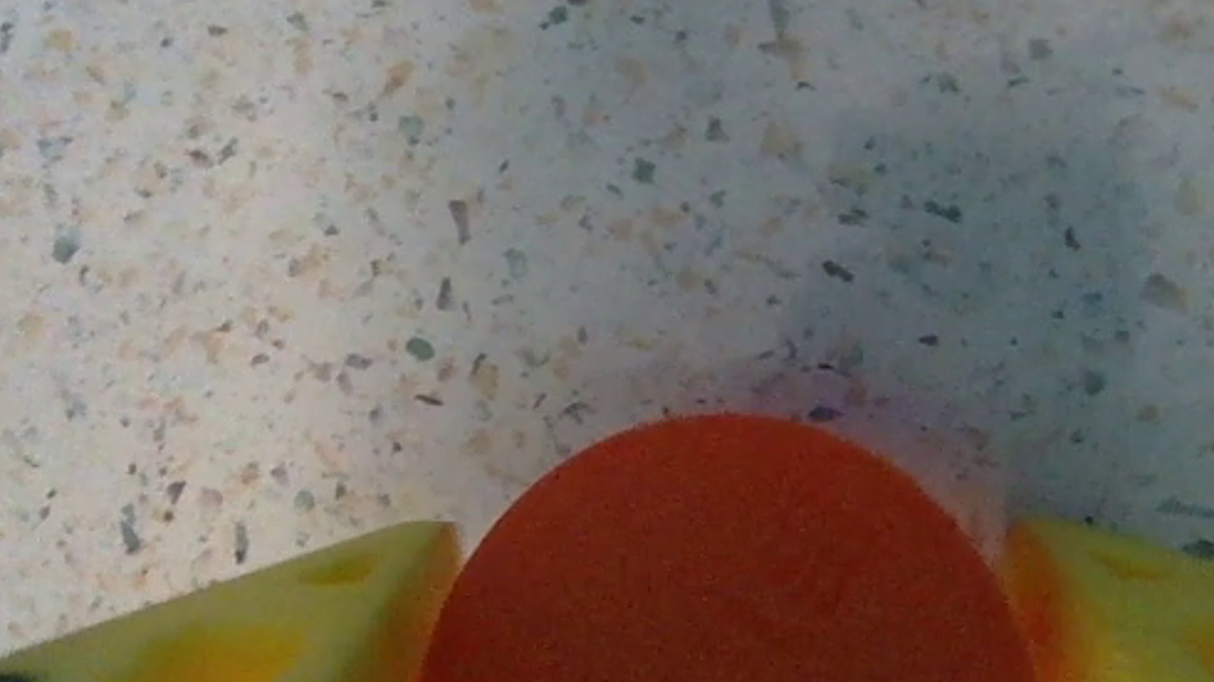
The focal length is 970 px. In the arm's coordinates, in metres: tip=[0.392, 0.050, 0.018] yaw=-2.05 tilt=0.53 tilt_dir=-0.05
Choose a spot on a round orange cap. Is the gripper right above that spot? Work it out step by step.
Round orange cap: pixel (730, 653)
Going straight down, the gripper lands at: (735, 574)
Error right in the picture ≈ 0.004 m
Error up in the picture ≈ 0.000 m
Picture right, in the arm's axes = (cos(yaw), sin(yaw)) = (cos(-2.05), sin(-2.05)) = (-0.461, -0.887)
Picture up, in the arm's axes = (-sin(yaw), cos(yaw)) = (0.887, -0.461)
Move = error right × picture right + error up × picture up = 0.004 × (-0.461, -0.887) + 0.000 × (0.887, -0.461) = (-0.002, -0.004) m
New position = tip + move = (0.392, 0.050) + (-0.002, -0.004) = (0.390, 0.046) m
Distance to move = √((-0.002)² + (-0.004)²) = 0.004 m
Lined up (within 0.02 m)? 0.004 < 0.02, so yes
